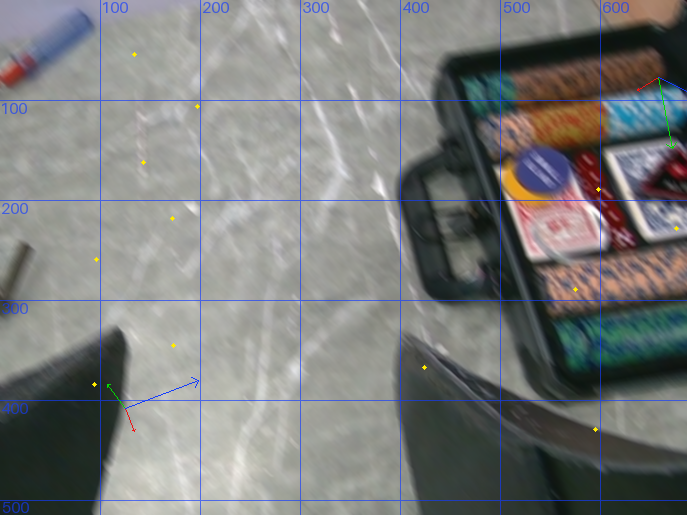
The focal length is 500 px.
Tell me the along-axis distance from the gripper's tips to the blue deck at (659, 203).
I'd say 24.0 cm.

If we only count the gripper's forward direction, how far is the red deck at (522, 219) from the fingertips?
Roughly 23.1 cm ahead of the tips.

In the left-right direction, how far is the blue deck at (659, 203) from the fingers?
32.4 cm right, roughly.

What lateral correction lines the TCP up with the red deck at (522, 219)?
Just about 20.8 cm right.

